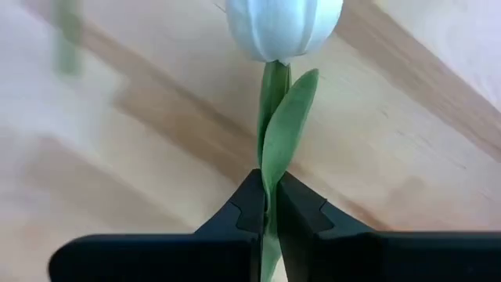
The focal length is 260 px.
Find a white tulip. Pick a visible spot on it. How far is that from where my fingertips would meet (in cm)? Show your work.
Where the fingertips would meet: at (273, 182), depth ≈ 10.9 cm
White tulip: at (280, 28), depth ≈ 7.9 cm
Ahead = object depth - fingertip depth = 7.9 - 10.9 = -3.0 cm
Right of the fingertips ≈ -0.1 cm
Down from the fingertips ≈ -5.3 cm
Straight-line distance = √(ahead² + right² + down²) = √((-3.0)² + (-0.1)² + (-5.3)²) = 6.1 cm
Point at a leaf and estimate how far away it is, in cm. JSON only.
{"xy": [275, 84], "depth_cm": 9.3}
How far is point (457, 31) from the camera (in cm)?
10.8
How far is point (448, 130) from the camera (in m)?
0.117
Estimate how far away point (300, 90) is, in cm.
9.3
